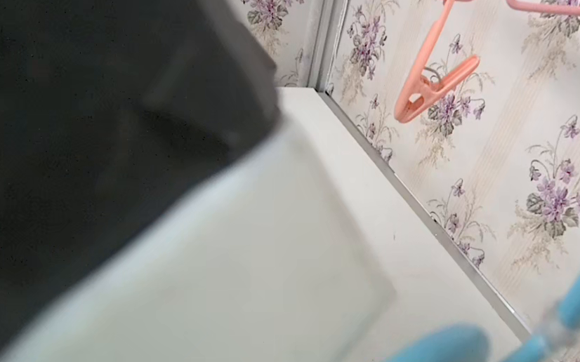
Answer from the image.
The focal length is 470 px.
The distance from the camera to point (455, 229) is 63.4 centimeters.
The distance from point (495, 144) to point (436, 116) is 11.3 centimeters.
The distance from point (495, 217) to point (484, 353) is 54.8 centimeters.
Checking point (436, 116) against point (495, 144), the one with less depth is point (495, 144).
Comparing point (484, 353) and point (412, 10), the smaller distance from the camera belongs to point (484, 353).
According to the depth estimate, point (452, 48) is 62.4 centimeters from the camera.
